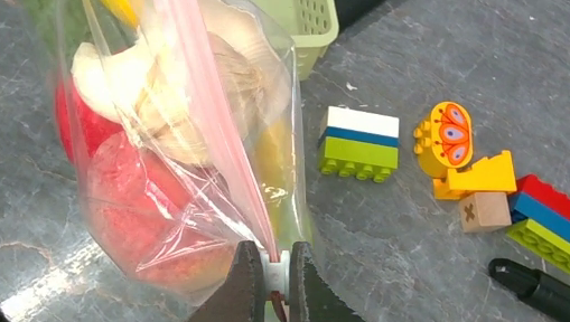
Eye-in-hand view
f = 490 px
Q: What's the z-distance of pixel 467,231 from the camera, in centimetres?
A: roughly 42.9 centimetres
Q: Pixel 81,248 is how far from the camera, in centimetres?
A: roughly 37.8 centimetres
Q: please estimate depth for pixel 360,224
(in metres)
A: roughly 0.422 metres
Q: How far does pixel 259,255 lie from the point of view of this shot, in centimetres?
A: roughly 12.9 centimetres
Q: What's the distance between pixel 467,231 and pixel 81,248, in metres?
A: roughly 0.329 metres
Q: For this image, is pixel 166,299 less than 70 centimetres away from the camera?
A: yes
